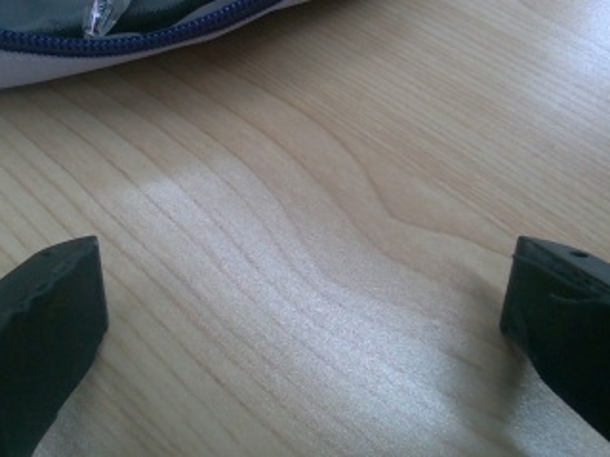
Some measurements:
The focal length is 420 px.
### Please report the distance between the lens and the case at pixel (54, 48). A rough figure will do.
4 in

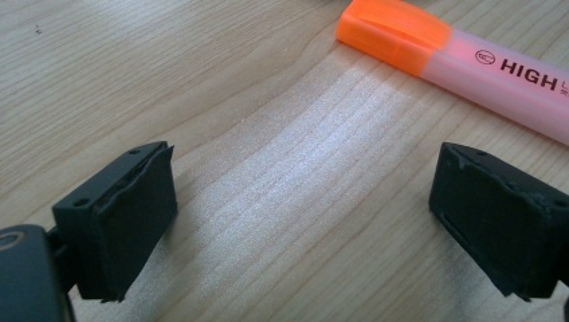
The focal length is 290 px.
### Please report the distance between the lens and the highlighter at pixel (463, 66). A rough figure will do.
4 in

